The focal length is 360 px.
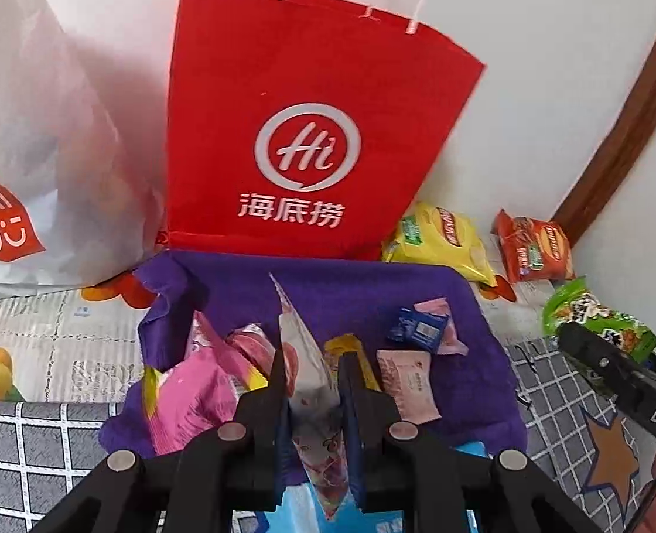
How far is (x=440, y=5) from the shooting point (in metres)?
0.304

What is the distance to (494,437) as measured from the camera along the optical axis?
0.943 feet

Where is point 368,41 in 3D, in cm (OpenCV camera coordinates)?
(2.9, -15.5, 21.3)

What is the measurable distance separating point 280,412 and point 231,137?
22.9cm

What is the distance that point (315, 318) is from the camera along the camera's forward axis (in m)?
0.358

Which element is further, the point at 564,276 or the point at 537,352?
the point at 564,276

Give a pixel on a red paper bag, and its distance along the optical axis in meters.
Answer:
(309, 128), 0.264 meters

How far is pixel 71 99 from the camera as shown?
0.186 m

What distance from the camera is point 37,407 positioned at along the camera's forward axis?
0.199 m

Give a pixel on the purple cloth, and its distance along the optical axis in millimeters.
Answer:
(321, 292), 378 millimeters

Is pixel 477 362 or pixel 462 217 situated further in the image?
pixel 462 217

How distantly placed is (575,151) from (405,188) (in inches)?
17.40

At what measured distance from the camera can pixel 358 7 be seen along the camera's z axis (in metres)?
0.269

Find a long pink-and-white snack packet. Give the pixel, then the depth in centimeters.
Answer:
(309,392), 9.6 centimeters

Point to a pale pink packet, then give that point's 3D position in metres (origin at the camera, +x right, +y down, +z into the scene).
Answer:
(406,383), at (0.073, 0.108, 0.317)

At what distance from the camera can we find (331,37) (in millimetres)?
208

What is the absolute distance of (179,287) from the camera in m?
0.292

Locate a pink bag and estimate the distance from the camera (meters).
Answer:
(192, 392), 0.189 meters

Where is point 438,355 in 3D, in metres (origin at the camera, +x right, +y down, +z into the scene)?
(0.117, 0.093, 0.359)

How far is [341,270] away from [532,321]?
31.7cm

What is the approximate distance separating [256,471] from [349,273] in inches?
12.75

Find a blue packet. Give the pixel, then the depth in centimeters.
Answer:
(417, 327), 35.8 centimeters

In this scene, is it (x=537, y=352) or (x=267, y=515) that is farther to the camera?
(x=537, y=352)
